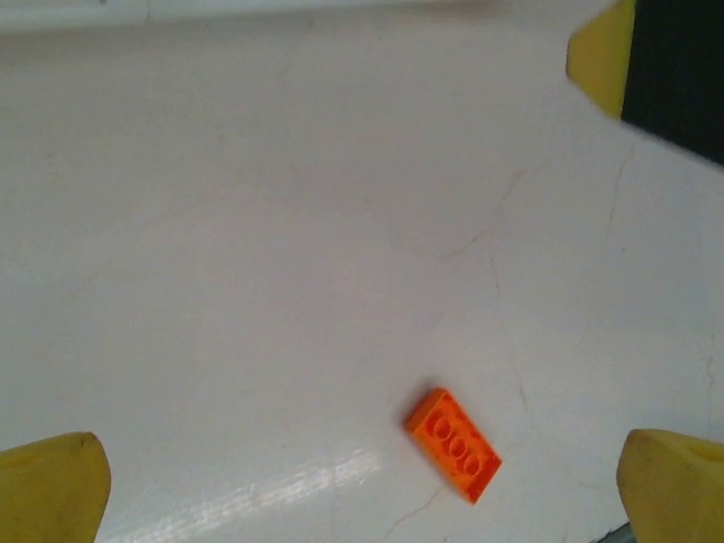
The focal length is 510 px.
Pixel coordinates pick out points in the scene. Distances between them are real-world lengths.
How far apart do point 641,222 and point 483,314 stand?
7.41 inches

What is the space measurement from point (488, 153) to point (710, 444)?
267mm

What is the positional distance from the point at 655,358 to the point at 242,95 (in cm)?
37.4

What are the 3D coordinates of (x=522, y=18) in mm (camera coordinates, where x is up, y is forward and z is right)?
(174, 351, 111)

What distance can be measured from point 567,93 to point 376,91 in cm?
16.7

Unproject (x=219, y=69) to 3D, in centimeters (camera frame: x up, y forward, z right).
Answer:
(9.5, 23.9, -6.7)

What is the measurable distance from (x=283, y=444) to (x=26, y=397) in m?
0.112

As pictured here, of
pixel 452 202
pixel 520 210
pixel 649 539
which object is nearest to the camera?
pixel 649 539

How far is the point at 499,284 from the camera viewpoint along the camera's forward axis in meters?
0.327

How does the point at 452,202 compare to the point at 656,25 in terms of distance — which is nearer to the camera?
the point at 656,25

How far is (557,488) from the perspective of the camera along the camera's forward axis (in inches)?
13.71

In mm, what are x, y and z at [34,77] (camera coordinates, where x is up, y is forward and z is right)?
(78, 200, -131)

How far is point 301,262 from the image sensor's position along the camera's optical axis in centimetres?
25.7

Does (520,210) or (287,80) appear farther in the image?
(520,210)

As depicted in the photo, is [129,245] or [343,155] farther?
[343,155]

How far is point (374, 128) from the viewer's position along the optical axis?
283 mm

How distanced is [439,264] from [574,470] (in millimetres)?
185

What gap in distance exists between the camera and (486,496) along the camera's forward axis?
314 millimetres

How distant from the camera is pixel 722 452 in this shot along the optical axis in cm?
8.1

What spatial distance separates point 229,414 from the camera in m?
0.235

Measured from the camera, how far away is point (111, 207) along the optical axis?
21.3cm

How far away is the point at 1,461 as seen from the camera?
7.9 cm

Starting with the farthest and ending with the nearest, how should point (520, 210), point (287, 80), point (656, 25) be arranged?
point (520, 210)
point (287, 80)
point (656, 25)
